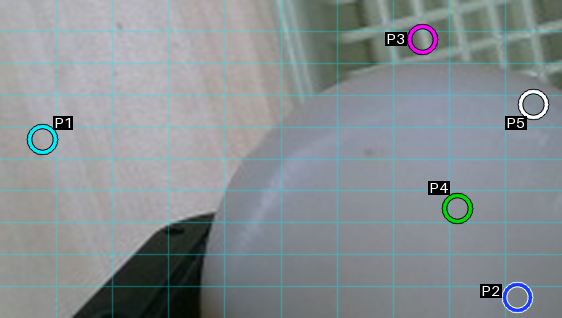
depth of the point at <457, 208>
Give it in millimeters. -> 66mm
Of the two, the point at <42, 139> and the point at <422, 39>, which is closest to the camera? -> The point at <422, 39>
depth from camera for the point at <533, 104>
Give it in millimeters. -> 68mm
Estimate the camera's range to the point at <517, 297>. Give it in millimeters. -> 66mm
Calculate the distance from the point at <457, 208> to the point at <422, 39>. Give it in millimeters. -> 90mm
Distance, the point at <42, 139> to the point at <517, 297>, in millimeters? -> 151mm
